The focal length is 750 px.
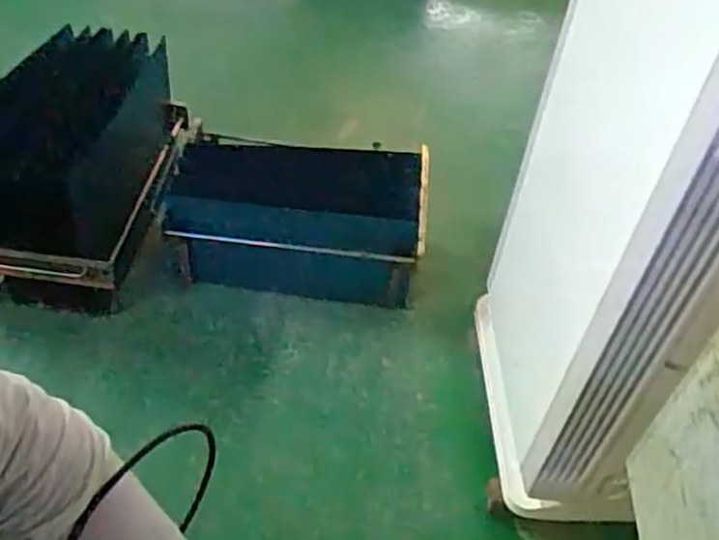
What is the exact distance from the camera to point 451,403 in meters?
1.807

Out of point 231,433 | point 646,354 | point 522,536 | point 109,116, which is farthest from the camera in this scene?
point 109,116

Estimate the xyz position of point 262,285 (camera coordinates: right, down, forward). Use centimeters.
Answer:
(-27.0, 4.4, 207.8)

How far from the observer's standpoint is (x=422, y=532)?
1595 mm

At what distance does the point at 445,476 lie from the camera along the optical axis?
1689 mm

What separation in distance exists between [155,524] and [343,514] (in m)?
1.194

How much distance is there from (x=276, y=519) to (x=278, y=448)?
17.7cm

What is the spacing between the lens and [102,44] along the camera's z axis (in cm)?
195.8

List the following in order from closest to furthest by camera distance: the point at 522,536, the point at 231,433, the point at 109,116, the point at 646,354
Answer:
the point at 646,354 → the point at 522,536 → the point at 231,433 → the point at 109,116

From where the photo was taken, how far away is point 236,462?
1.706 metres

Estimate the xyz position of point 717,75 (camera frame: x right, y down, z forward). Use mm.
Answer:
(386, -210, 805)

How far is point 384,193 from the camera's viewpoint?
186.3 cm

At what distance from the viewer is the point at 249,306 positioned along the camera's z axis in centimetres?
198.6

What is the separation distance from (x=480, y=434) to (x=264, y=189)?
80.7 centimetres

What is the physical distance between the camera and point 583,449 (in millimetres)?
1346

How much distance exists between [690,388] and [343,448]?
115.5cm

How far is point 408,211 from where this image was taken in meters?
1.830

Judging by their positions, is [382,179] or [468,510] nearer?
[468,510]

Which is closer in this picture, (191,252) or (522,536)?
(522,536)

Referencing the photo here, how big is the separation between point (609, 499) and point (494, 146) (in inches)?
52.47

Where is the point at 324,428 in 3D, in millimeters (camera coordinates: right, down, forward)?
(-84, 377, 1783)

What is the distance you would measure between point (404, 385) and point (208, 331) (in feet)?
1.722

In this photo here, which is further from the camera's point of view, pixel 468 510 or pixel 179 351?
pixel 179 351
